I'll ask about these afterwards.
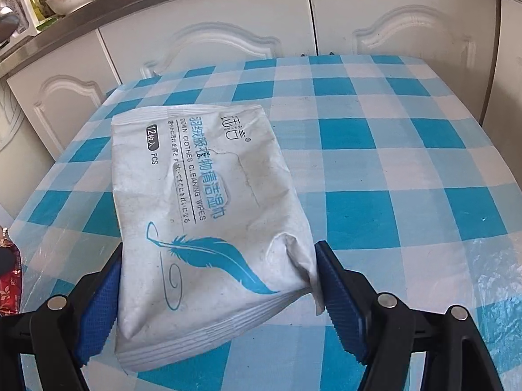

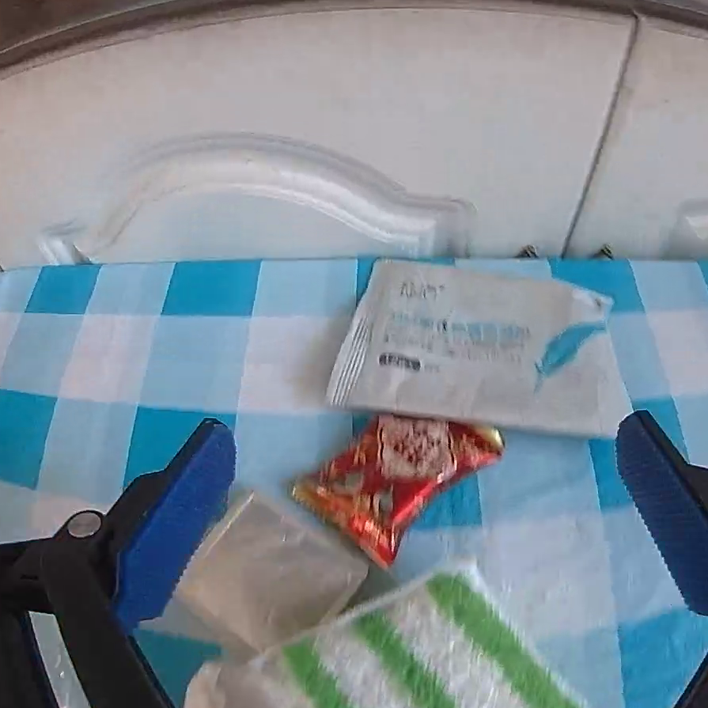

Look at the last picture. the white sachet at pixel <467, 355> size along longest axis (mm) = 133
